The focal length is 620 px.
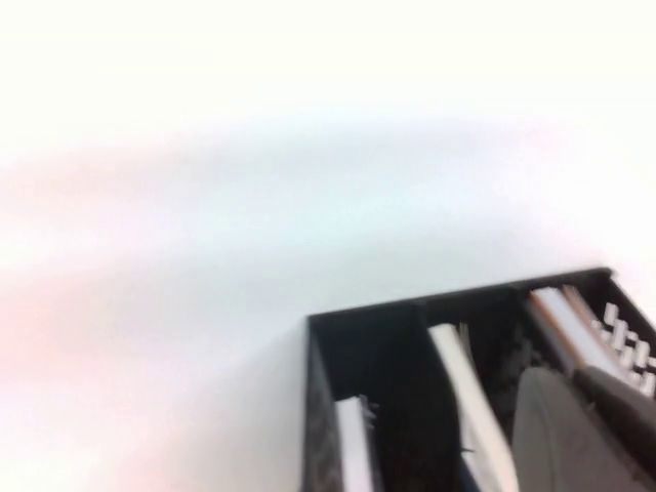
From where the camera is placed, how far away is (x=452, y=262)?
46.2cm

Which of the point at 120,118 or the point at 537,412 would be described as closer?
the point at 537,412

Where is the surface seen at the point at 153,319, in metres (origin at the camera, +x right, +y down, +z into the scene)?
(-0.118, 0.045, 0.428)

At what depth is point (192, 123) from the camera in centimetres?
34.2

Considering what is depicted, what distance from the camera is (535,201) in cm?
44.5

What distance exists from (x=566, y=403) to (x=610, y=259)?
0.457 m

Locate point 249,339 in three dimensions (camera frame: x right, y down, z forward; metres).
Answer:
(-0.056, 0.064, 0.464)

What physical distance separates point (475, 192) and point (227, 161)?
17.3 centimetres

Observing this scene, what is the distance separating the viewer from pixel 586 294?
1.667 ft

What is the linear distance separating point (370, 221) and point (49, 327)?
0.223 metres

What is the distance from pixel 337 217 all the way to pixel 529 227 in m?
0.152

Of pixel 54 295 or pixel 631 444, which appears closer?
pixel 631 444

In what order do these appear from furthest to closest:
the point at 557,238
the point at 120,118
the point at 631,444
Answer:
the point at 557,238, the point at 120,118, the point at 631,444

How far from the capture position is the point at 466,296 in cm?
46.7

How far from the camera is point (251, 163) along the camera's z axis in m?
0.366

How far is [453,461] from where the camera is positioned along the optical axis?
1.342 ft

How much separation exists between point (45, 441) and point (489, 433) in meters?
0.331

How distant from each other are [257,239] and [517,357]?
0.234m

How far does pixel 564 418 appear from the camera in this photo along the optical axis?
9.0 cm

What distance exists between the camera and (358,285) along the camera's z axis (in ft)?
1.476

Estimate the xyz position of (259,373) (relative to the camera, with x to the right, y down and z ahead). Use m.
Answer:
(-0.051, 0.095, 0.492)

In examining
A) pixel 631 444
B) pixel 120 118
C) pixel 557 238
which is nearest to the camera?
pixel 631 444

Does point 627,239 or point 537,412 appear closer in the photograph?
point 537,412
